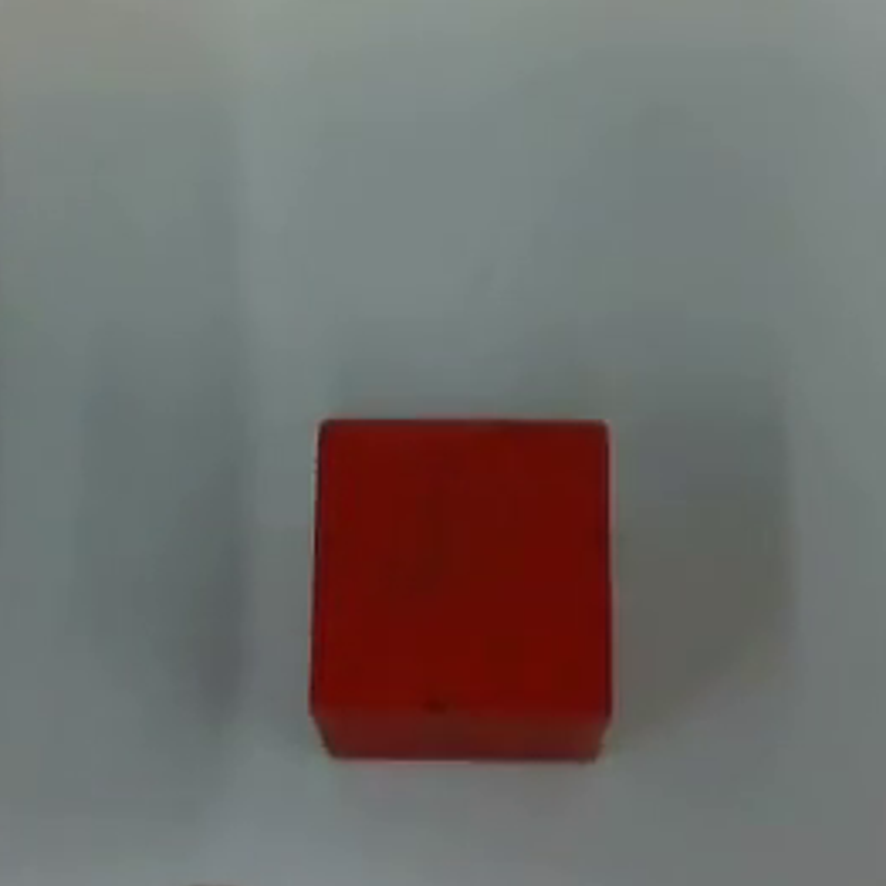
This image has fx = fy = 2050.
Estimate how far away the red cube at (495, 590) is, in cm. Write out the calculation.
Real size ≈ 4.8 cm
Edge pixels: (312, 590), (610, 590)
Size in pixels = 610 - 312 = 298 px
Distance = focal length * real size / size in pixels = 2050 * 4.8 / 298 = 33.0 cm
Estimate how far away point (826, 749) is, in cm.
37.1
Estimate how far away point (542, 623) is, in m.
0.331
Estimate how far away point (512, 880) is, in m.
0.368
